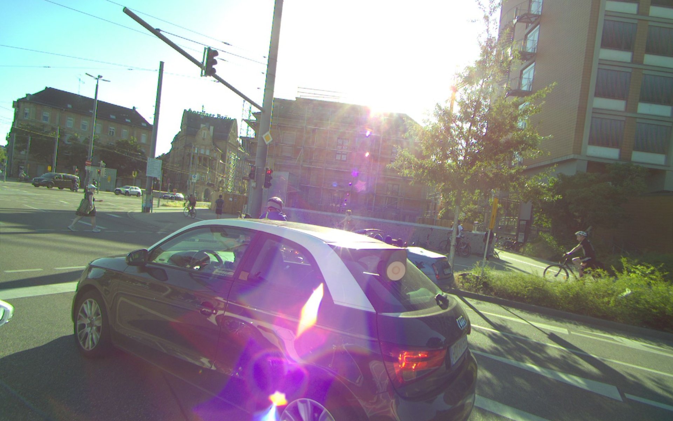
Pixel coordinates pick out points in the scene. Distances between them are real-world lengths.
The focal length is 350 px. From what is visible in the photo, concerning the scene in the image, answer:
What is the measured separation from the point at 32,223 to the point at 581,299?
56.4 feet

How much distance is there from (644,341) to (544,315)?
5.83 ft

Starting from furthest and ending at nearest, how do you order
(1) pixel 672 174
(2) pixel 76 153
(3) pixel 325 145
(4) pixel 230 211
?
(2) pixel 76 153 > (3) pixel 325 145 > (4) pixel 230 211 > (1) pixel 672 174

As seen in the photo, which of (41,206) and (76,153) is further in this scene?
(76,153)

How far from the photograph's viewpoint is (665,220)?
902 inches

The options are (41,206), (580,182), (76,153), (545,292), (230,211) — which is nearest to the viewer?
(545,292)

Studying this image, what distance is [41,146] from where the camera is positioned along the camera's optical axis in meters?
64.1

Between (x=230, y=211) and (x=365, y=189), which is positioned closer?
(x=230, y=211)

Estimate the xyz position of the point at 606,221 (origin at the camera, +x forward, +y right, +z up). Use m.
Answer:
(24.58, 19.04, -0.11)

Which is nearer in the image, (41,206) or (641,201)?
(41,206)

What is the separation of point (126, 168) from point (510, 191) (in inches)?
3411

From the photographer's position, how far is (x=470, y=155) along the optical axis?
922cm

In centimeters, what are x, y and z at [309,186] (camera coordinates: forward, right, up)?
(3712, -304, 343)

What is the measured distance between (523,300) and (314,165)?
102 feet

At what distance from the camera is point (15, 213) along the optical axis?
1463cm

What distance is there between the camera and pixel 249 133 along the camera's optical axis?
38.4 metres

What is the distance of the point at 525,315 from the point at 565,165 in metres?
25.4

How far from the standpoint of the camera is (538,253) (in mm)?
24402

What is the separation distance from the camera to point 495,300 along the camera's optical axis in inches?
345

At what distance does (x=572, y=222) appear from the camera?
2462cm

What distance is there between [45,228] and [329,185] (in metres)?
28.1

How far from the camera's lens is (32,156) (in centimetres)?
7114

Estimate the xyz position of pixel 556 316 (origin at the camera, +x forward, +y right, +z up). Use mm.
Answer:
(8071, 5097, -2169)
